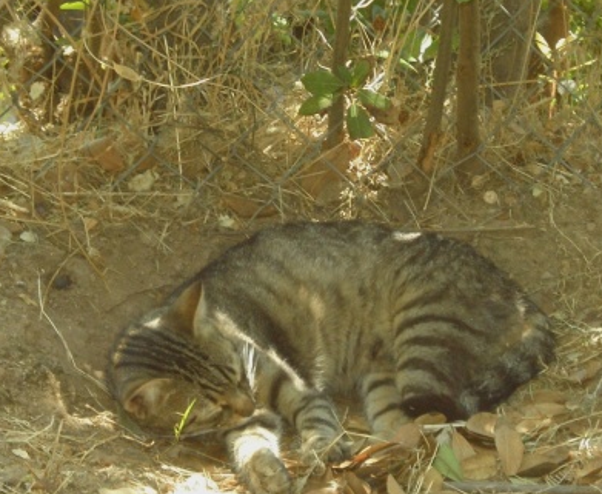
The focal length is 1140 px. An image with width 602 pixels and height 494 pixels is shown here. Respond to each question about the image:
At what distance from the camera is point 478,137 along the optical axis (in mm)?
4988

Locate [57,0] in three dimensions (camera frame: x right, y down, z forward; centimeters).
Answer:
(-110, -112, 525)

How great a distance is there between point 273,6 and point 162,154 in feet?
2.66

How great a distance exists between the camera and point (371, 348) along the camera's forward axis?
4.85 metres

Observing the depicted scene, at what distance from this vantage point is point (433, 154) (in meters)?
5.00

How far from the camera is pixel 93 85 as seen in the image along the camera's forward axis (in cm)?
501

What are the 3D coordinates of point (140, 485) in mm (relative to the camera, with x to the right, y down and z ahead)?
(-495, 740, 3589)

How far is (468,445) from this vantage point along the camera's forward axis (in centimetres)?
392

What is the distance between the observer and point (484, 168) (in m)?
5.12

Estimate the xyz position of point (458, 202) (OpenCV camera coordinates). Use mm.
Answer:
(712, -202, 5145)

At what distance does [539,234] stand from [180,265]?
62.4 inches

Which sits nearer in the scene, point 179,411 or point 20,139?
point 179,411

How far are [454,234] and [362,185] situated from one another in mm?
488

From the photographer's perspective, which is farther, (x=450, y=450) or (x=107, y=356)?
(x=107, y=356)

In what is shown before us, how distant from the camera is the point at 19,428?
150 inches

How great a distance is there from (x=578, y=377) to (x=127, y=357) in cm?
172

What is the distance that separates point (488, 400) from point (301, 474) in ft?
2.44

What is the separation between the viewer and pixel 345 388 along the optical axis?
4882mm

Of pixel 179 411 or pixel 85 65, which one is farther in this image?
pixel 85 65

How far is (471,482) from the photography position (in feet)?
12.0

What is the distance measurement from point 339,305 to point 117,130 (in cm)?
123
